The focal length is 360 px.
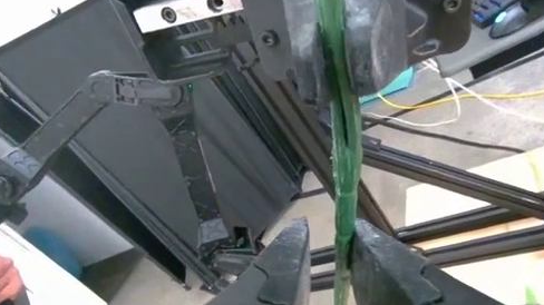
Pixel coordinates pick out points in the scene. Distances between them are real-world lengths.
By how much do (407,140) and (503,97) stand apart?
59.4cm

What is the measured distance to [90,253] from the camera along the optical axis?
12.487 feet

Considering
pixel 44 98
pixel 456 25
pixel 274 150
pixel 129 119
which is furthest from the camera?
pixel 274 150

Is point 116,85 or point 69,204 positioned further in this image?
point 69,204

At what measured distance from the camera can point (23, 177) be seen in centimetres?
45.4

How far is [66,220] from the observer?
3.376 m

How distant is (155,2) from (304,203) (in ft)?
7.794

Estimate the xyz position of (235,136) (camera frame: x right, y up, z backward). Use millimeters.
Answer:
(-226, 101, -2345)

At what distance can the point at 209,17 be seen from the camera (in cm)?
15.0

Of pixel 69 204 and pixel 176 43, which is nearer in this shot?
pixel 176 43

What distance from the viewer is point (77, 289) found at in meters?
3.023

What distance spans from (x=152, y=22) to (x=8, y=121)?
8.133ft

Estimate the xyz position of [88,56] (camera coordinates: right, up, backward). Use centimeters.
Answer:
(-94.3, 49.6, -195.3)

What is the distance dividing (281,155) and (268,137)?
0.555 ft

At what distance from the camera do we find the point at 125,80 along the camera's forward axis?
1.585ft

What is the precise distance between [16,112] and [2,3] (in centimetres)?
79.3

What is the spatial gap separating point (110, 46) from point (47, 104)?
44.4 cm

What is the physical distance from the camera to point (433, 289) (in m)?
0.060

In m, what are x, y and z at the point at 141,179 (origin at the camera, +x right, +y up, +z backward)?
(-0.716, -0.153, -2.037)

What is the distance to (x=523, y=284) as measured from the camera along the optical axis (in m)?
0.366

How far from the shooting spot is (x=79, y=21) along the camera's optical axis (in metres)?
1.944

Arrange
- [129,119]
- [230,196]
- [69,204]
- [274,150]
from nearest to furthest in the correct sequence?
1. [129,119]
2. [230,196]
3. [274,150]
4. [69,204]
